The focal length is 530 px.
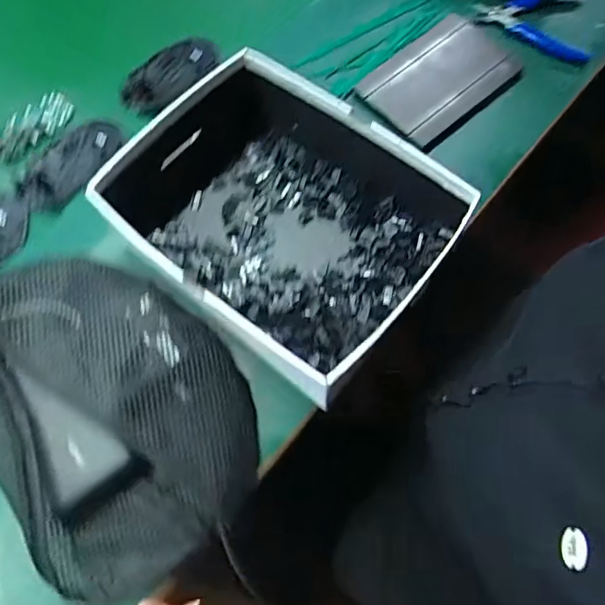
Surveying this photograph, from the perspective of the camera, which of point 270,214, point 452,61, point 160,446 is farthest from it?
point 452,61

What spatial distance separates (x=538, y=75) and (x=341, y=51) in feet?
0.681

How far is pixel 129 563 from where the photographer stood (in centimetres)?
37.6

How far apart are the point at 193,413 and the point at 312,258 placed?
6.55 inches

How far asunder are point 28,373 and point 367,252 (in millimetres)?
287

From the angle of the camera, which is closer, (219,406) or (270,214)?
(219,406)

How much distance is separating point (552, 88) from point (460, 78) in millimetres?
100

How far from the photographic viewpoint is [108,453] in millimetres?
398

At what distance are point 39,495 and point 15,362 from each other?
0.326ft

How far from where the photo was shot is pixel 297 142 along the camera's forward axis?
0.533 metres

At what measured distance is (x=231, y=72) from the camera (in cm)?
45.7

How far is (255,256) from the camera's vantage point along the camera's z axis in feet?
1.545

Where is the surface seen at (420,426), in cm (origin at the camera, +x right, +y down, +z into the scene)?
(12.8, 13.4, 57.8)

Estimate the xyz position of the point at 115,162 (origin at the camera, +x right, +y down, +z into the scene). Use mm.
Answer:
(-147, -110, 417)

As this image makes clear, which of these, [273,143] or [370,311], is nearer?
[370,311]

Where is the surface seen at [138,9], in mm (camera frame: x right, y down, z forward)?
(-366, -655, 1174)

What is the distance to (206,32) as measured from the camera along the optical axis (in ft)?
4.039

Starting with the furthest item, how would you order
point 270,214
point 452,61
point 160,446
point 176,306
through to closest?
point 452,61
point 270,214
point 176,306
point 160,446

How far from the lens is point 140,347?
41.5 centimetres

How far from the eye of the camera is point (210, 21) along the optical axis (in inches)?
47.02

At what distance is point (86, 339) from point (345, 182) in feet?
0.858

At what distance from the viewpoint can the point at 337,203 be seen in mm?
491

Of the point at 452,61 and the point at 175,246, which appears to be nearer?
the point at 175,246
